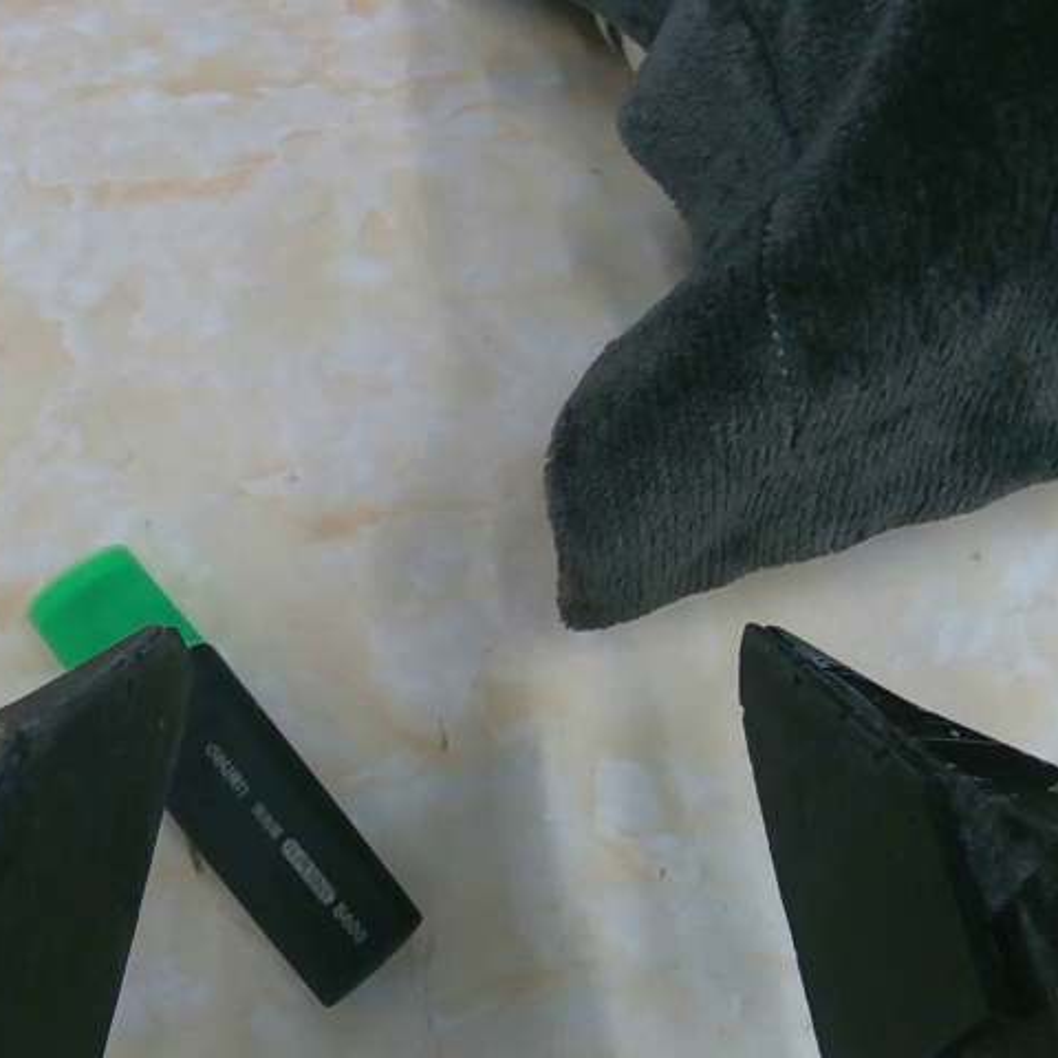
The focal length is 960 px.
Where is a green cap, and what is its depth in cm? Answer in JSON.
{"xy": [104, 600], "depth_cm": 20.5}
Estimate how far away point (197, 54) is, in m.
0.326
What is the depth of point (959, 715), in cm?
21.1
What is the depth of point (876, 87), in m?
0.138
